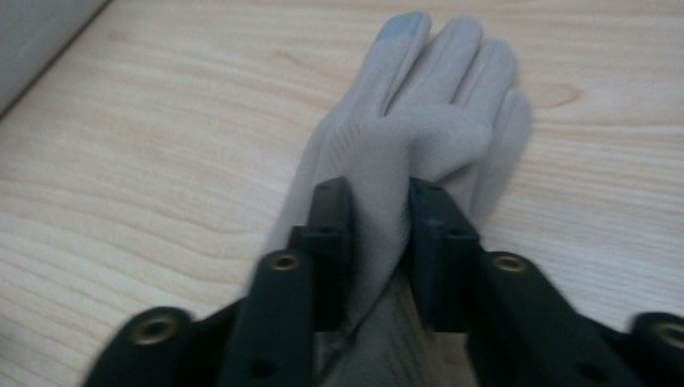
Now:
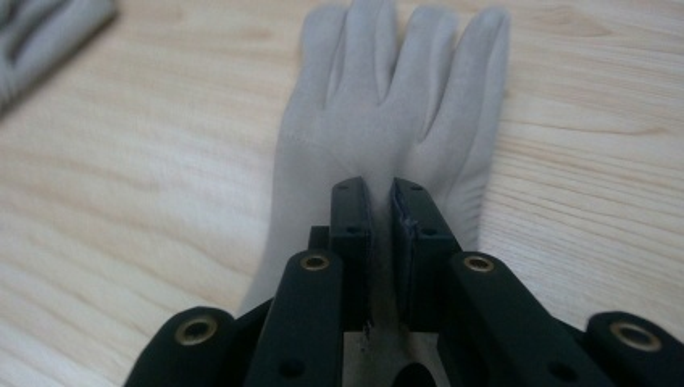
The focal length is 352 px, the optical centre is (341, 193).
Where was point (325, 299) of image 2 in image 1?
on the gripper
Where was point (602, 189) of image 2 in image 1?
out of view
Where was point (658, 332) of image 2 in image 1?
on the gripper
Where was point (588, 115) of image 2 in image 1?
out of view
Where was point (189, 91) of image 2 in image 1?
[680, 209]
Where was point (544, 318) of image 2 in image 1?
on the gripper
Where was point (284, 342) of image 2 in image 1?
on the gripper
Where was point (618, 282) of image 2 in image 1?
out of view
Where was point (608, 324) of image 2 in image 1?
on the gripper
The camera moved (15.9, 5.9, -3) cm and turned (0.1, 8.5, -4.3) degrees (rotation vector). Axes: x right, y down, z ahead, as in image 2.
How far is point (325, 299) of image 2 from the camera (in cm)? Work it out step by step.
Same point in image 1: it moves with the camera, so can't triangulate
Depth by eye ≈ 6.0 cm
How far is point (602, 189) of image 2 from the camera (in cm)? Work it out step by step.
Same point in image 1: out of view, so can't triangulate
Depth by eye ≈ 13.4 cm
